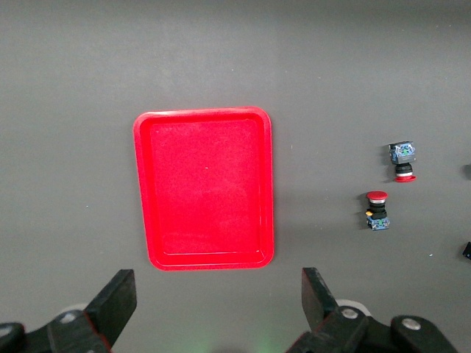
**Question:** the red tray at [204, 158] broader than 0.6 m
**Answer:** No

